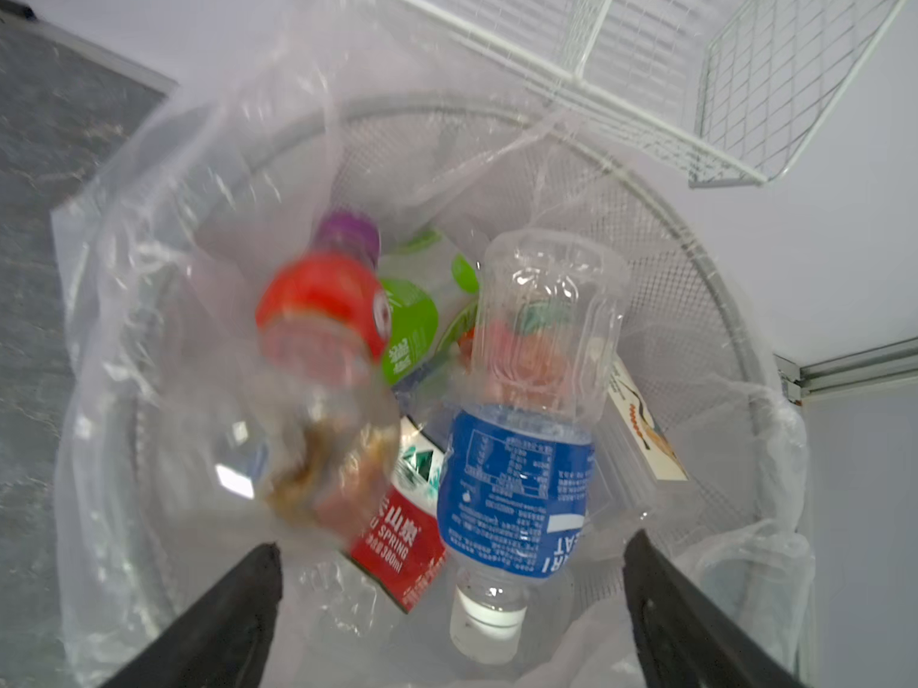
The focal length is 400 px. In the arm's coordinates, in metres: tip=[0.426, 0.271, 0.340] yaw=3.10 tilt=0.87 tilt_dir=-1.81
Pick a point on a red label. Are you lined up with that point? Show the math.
Red label: pixel (400, 551)
Where the gripper would land, going straight down: (397, 538)
Offset right in the picture ≈ 0.002 m
Offset up in the picture ≈ -0.006 m
Picture right, in the arm's axes = (cos(yaw), sin(yaw)) = (cos(3.10), sin(3.10)) = (-0.999, 0.042)
Picture up, in the arm's axes = (-sin(yaw), cos(yaw)) = (-0.042, -0.999)
Move = offset right * picture right + offset up * picture up = 0.002 * (-0.999, 0.042) + (-0.006) * (-0.042, -0.999) = (-0.002, 0.006) m
New position = tip + move = (0.426, 0.271) + (-0.002, 0.006) = (0.424, 0.277) m
Length of the move = sqrt((-0.002)^2 + 0.006^2) = 0.006 m
Lined up (within 0.02 m)? 0.006 < 0.02, so yes
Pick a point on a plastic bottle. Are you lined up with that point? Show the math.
Plastic bottle: pixel (552, 297)
Where the gripper would land, going straight down: (397, 538)
Offset right in the picture ≈ 0.053 m
Offset up in the picture ≈ 0.089 m
Picture right, in the arm's axes = (cos(yaw), sin(yaw)) = (cos(3.10), sin(3.10)) = (-0.999, 0.042)
Picture up, in the arm's axes = (-sin(yaw), cos(yaw)) = (-0.042, -0.999)
Move = offset right * picture right + offset up * picture up = 0.053 * (-0.999, 0.042) + 0.089 * (-0.042, -0.999) = (-0.057, -0.087) m
New position = tip + move = (0.426, 0.271) + (-0.057, -0.087) = (0.369, 0.184) m
Length of the move = sqrt((-0.057)^2 + (-0.087)^2) = 0.104 m
Lined up (within 0.02 m)? 0.104 >= 0.02, so no
